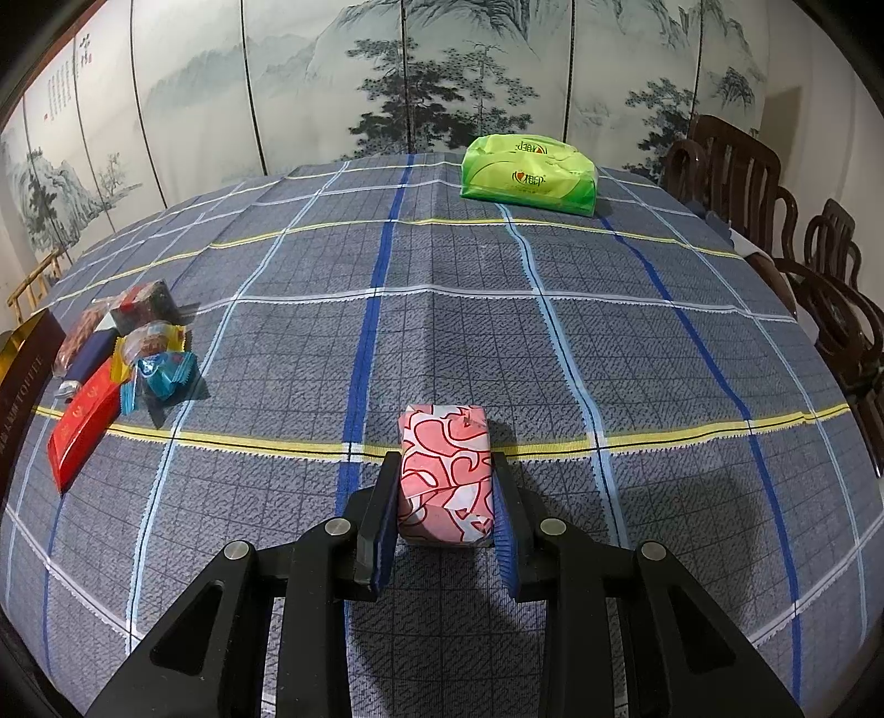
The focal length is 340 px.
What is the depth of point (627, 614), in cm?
5.6
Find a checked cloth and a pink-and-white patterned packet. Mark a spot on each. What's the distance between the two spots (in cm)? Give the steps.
Checked cloth: at (663, 359), depth ≈ 16.6 cm
Pink-and-white patterned packet: at (446, 475), depth ≈ 10.4 cm
Offset in the image plane ≈ 13.1 cm
Depth offset = 16.6 − 10.4 = 6.2 cm
Straight-line distance = √(offset in the image plane² + depth offset²) = √(13.1² + 6.2²) = 14.5 cm
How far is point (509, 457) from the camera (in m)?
0.131
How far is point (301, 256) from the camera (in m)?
0.244
